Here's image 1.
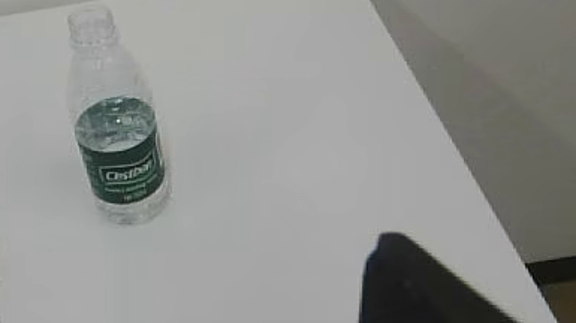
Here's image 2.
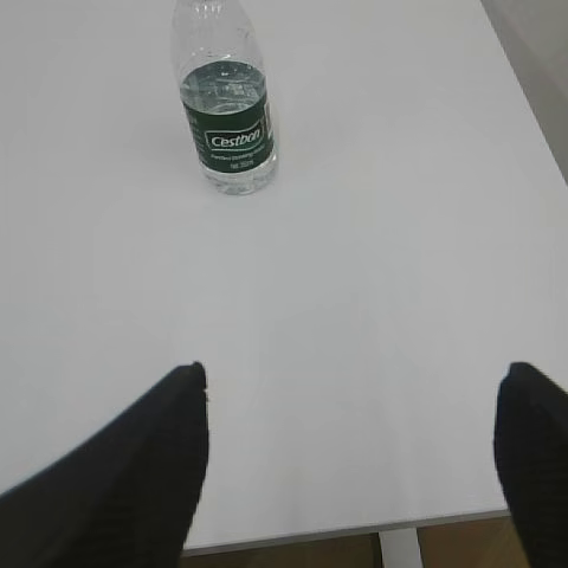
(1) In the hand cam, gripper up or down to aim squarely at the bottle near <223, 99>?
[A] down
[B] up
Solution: B
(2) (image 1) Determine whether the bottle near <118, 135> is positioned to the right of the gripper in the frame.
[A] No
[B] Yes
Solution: A
